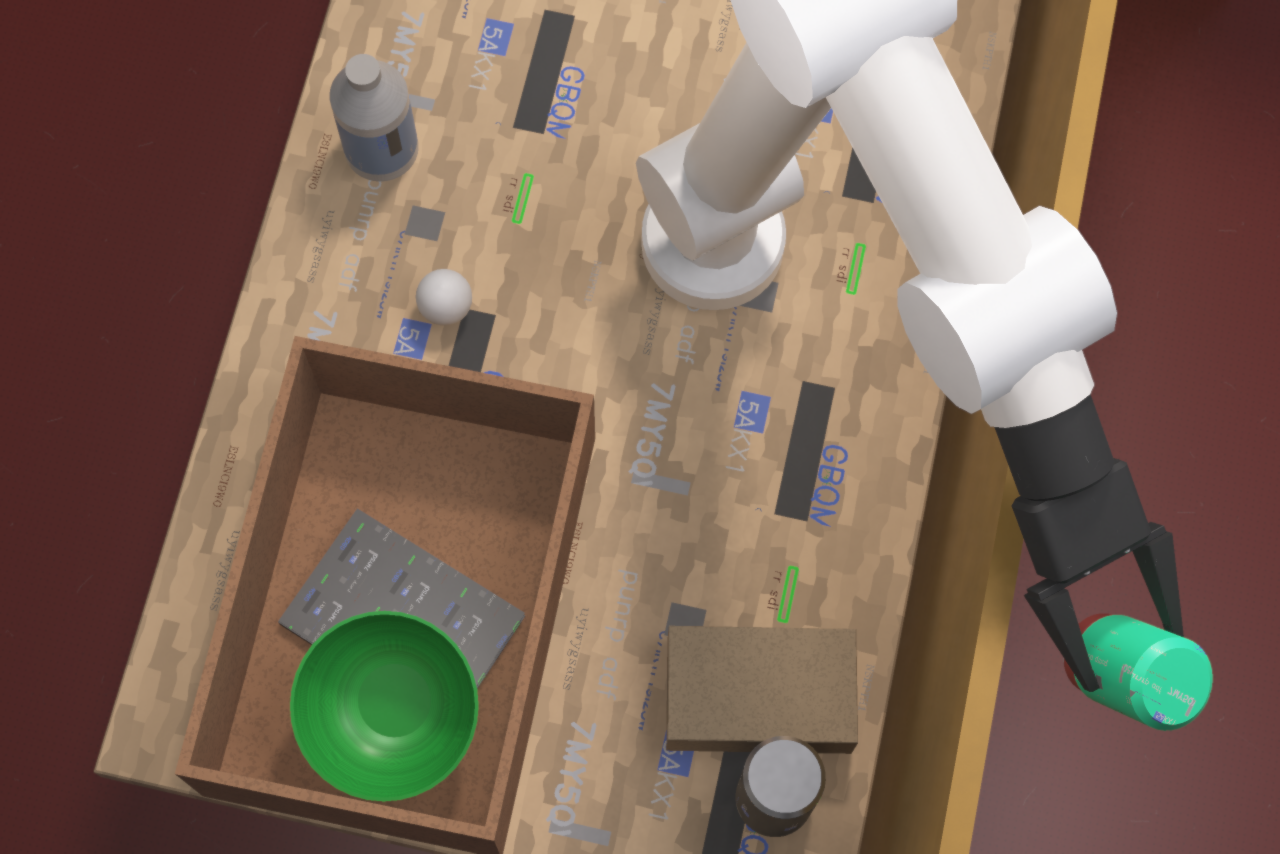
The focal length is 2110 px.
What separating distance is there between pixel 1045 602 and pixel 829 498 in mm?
447

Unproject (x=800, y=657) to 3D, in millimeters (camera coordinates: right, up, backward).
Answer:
(135, -194, -1780)

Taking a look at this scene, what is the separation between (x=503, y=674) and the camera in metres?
1.825

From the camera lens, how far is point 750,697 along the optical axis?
1769 millimetres

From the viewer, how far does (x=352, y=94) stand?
1.854 m

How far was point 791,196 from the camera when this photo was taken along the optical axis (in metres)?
1.806

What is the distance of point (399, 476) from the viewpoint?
1880 millimetres

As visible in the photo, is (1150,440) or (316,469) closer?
(316,469)

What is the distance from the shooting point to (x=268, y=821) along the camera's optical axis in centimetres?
241.5

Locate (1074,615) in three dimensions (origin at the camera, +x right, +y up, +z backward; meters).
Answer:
(0.300, -0.130, -1.462)

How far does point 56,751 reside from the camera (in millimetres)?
2438

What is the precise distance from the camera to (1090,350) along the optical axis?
8.550 feet

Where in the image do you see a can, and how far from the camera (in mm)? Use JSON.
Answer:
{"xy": [780, 786], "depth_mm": 1679}

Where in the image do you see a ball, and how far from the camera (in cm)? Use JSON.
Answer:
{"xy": [444, 297], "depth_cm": 188.5}

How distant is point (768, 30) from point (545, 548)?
65.8cm

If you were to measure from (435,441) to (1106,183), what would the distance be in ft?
3.770

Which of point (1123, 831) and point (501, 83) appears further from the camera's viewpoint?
point (1123, 831)

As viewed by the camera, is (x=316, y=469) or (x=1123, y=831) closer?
(x=316, y=469)

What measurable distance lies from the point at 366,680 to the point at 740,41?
707mm
